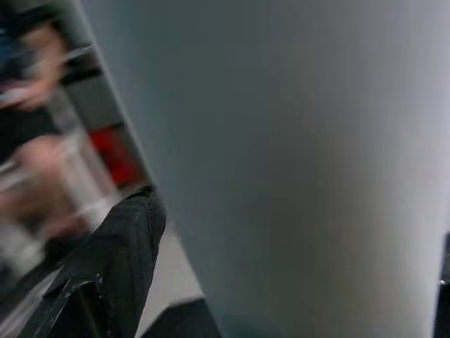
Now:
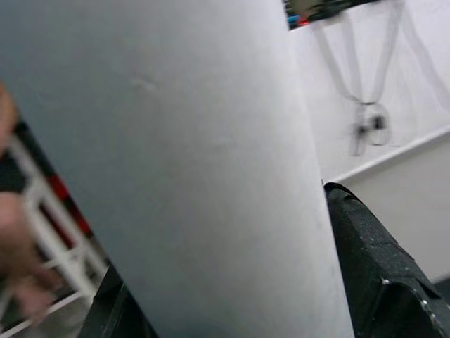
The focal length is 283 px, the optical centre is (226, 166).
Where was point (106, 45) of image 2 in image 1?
out of view
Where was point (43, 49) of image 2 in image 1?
out of view
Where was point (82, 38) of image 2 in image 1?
out of view
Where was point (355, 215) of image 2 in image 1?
on the gripper
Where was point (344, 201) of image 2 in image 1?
on the gripper
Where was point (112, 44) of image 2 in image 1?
out of view
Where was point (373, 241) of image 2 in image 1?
on the gripper
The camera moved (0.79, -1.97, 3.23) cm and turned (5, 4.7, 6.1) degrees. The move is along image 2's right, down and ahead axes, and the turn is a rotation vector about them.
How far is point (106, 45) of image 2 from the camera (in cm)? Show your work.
In image 1: out of view, so can't triangulate
Depth by eye ~ 4.3 cm
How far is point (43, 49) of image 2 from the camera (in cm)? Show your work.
In image 1: out of view, so can't triangulate
Depth by eye ~ 4.3 cm
